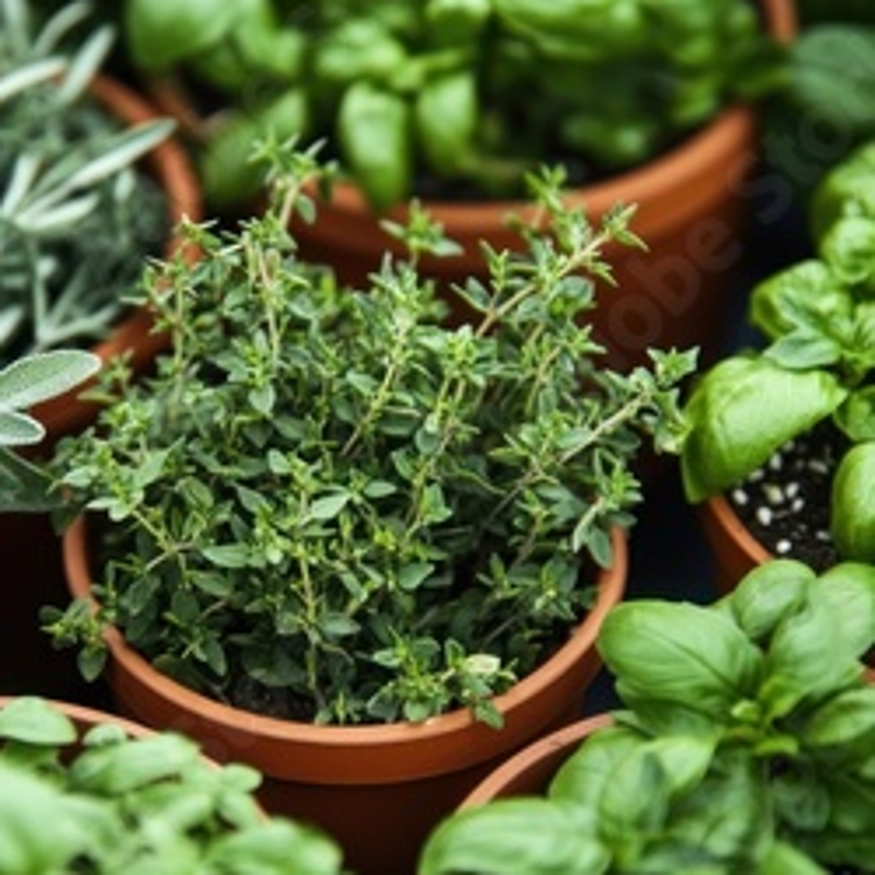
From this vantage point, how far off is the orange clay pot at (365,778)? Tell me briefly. Looks like 85.4 cm.
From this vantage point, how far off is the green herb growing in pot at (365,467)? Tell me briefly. Looks like 86.9 cm.
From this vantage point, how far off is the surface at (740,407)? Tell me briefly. Looks like 86.4 cm.
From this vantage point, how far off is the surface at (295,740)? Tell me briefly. Looks like 84.5 cm.
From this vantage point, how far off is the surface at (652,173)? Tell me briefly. Looks like 96.6 cm.
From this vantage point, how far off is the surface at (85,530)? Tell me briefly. Looks like 90.4 cm.
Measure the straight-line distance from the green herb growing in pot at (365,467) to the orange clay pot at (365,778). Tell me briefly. Close to 7.6 cm.
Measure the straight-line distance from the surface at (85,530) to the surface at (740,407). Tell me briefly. Straight line: 16.8 cm.
